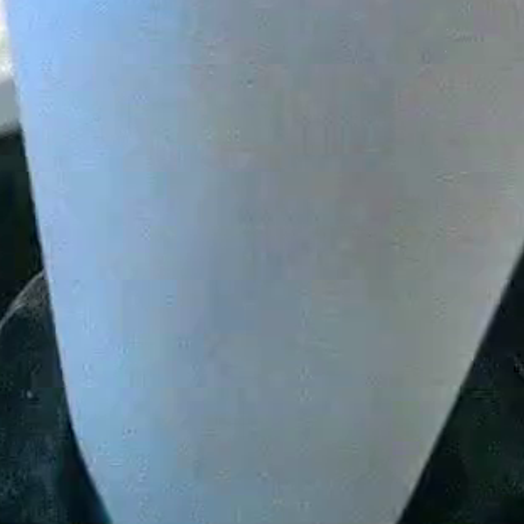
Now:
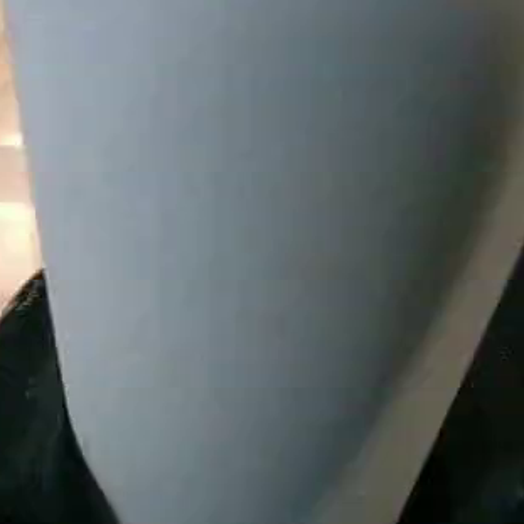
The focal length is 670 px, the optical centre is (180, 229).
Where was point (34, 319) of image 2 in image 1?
on the gripper
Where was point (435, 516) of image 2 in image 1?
on the gripper
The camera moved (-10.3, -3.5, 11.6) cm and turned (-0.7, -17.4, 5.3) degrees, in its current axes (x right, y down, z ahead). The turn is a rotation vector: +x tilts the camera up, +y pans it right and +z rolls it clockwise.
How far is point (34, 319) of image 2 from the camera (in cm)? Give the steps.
In image 1: it moves with the camera, so can't triangulate
Estimated depth ≈ 7.9 cm
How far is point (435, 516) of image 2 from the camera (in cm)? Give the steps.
In image 1: it moves with the camera, so can't triangulate
Estimated depth ≈ 7.1 cm
